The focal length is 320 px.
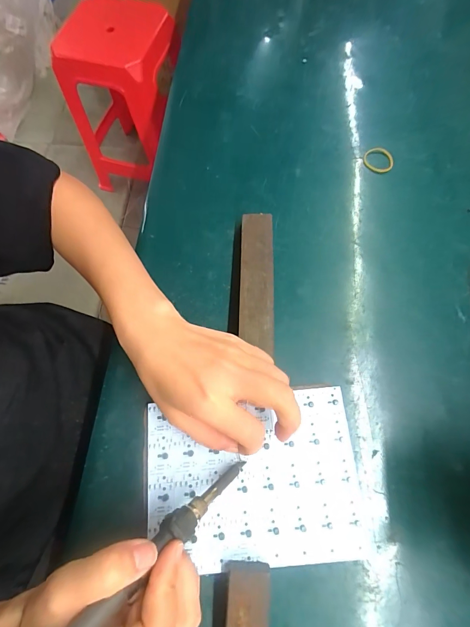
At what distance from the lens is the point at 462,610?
236 millimetres

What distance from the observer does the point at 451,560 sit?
0.246 meters

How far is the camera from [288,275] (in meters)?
0.331

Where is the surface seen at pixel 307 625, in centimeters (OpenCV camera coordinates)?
(5.4, 23.0, 23.3)

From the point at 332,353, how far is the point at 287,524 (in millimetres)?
147

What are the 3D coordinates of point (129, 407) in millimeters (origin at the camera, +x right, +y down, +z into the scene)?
(-95, 85, 286)

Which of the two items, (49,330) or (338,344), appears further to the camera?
(49,330)

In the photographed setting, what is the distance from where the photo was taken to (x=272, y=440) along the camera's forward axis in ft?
0.874

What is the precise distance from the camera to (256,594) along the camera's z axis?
0.714ft

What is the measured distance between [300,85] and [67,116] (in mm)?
1450

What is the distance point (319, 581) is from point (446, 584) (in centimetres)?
9.6

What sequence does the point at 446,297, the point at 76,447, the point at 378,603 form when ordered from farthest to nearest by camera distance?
the point at 76,447, the point at 446,297, the point at 378,603

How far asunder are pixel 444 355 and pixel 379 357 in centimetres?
6.1

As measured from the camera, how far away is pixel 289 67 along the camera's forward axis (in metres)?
0.433

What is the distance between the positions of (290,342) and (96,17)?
1056 millimetres

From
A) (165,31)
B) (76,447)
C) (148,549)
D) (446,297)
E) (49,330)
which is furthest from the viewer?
(165,31)

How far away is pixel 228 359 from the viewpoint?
0.226 metres

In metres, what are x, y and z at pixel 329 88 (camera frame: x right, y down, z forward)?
(0.123, -0.293, 0.413)

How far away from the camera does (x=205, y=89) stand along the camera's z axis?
16.11 inches

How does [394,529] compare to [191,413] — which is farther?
[394,529]

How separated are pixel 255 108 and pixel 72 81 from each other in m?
0.764

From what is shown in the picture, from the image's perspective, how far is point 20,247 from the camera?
27.4 centimetres

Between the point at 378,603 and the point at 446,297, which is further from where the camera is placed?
the point at 446,297
